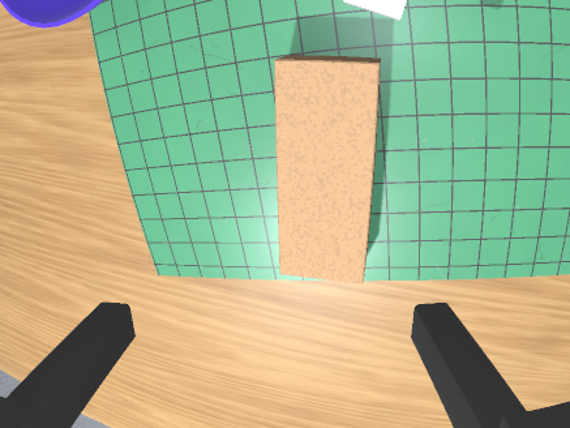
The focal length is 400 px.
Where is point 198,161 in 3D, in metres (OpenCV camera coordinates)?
(-0.059, -0.036, 0.269)

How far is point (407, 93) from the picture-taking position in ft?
0.706

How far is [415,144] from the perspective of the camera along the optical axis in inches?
8.96

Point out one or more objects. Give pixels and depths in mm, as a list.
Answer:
- box (325, 163): 212 mm

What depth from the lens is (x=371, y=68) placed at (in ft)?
0.603

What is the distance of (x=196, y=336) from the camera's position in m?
0.353

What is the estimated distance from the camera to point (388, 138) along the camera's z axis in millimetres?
231

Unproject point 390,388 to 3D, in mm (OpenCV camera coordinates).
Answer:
(93, 156, 325)

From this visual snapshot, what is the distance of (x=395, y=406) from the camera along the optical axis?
335 millimetres

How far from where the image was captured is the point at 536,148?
20.7 cm

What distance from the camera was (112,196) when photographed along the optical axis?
0.304 metres
